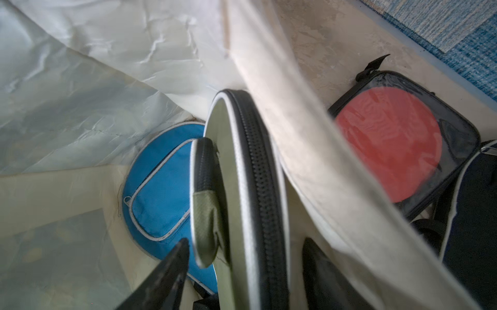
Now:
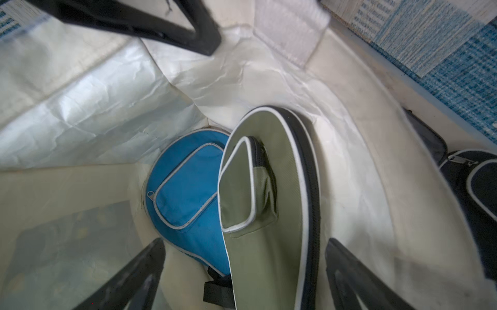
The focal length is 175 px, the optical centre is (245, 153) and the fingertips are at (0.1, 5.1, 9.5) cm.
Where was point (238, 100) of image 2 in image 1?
[207, 86]
